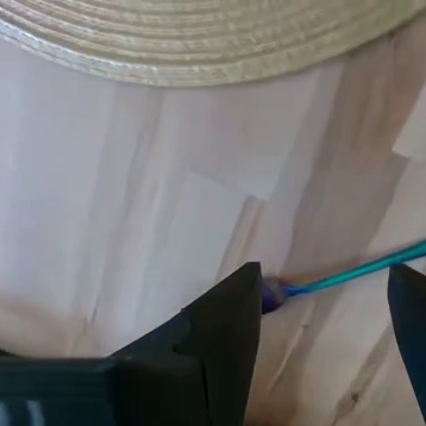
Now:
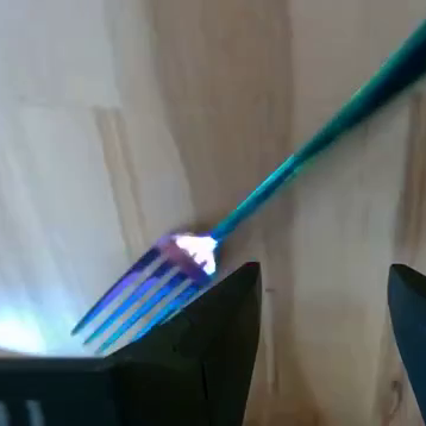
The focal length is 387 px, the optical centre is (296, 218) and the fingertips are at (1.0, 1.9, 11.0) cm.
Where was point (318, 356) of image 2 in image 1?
[315, 371]
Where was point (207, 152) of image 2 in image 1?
[309, 247]
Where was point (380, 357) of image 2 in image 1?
[352, 381]
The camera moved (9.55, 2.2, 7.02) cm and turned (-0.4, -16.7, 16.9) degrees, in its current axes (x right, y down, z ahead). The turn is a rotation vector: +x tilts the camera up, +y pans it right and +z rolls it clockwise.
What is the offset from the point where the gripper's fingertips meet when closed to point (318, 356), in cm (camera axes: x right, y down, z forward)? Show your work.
Match in image 1: (315, 371)
Lens distortion: small
Without the rotation = (315, 371) rotated by (0.4, 16.7, -16.9) degrees = (479, 349)
Disparity in x = 479 - 318 = 161 px
Pixels from centre = 479 - 296 = 183 px
Depth = (focal length * move right - pixels from centre * move ahead) / disparity = (387 * 9.55 - 183 * 7.02) / 161 = (3695.85 - 1284.66) / 161 = 2411.19 / 161 = 15.0 cm
Right of the camera = (x - centre x) * depth / focal length = (318 - 296) * 15.0 / 387 = 0.9 cm
Down from the camera = (y - centre y) * depth / focal length = (356 - 218) * 15.0 / 387 = 5.3 cm
From the fingertips = (right, down, depth) - fingertips = (0.9, 5.3, 15.0) - (1.0, 1.9, 11.0) = (-0.1, 3.4, 4.0) cm
Between the fingers? no
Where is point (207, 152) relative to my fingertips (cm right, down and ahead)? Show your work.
Match in image 1: (309, 247)
Lens distortion: small
Without the rotation = (309, 247) rotated by (0.4, 16.7, -16.9) degrees = (433, 223)
Disparity in x = 433 - 207 = 226 px
Pixels from centre = 433 - 296 = 137 px
Depth = (focal length * move right - pixels from centre * move ahead) / disparity = (387 * 9.55 - 137 * 7.02) / 226 = (3695.85 - 961.74) / 226 = 2734.11 / 226 = 12.1 cm
Right of the camera = (x - centre x) * depth / focal length = (207 - 296) * 12.1 / 387 = -2.8 cm
Down from the camera = (y - centre y) * depth / focal length = (152 - 218) * 12.1 / 387 = -2.1 cm
From the fingertips = (right, down, depth) - fingertips = (-2.8, -2.1, 12.1) - (1.0, 1.9, 11.0) = (-3.8, -4.0, 1.1) cm
Between the fingers? no
